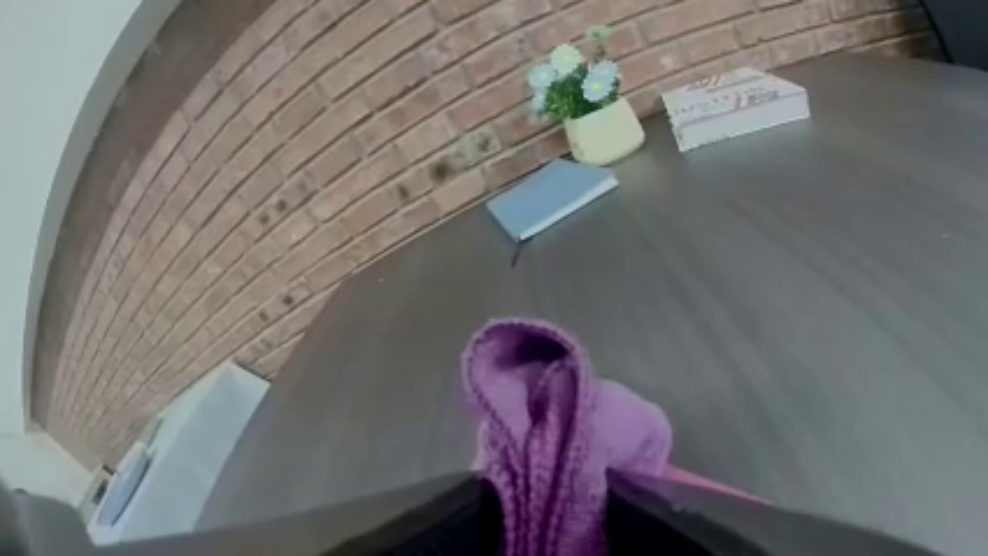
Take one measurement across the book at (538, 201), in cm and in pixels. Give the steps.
Real size ≈ 15.3 cm
Opposite edges: (500, 224), (594, 168)
Size in the image = √((594 − 500)² + (224 − 168)²) = 109 px
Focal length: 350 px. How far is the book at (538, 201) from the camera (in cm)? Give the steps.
Distance = focal length × real size / size in the image = 350 × 15.3 / 109 = 49.1 cm
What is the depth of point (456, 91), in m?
0.554
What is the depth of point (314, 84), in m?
0.512
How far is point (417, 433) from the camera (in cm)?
24.0
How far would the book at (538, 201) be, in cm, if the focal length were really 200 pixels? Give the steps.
Distance = focal length × real size / size in the image = 200 × 15.3 / 109 = 28.1 cm
